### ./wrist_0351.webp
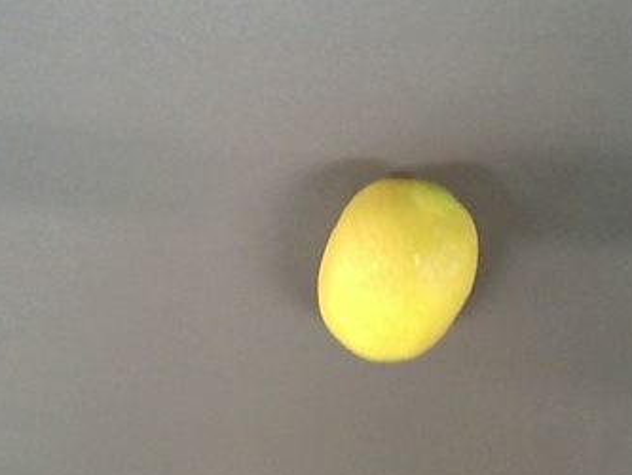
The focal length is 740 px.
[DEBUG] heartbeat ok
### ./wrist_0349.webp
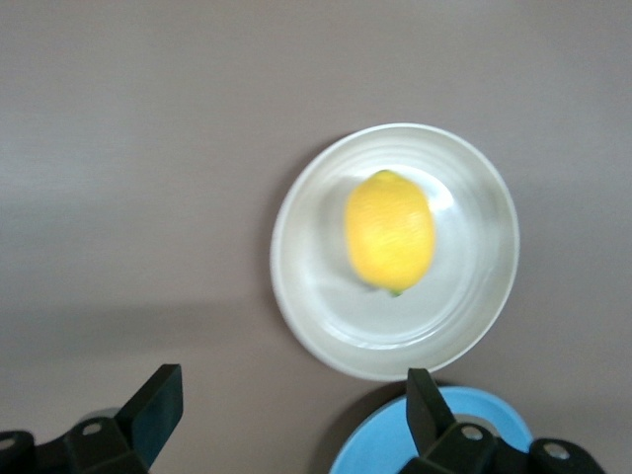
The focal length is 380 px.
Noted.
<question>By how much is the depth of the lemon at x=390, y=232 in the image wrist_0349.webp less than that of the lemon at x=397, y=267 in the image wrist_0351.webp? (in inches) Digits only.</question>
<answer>1.6</answer>
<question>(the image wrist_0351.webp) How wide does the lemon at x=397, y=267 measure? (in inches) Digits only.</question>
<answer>2.4</answer>
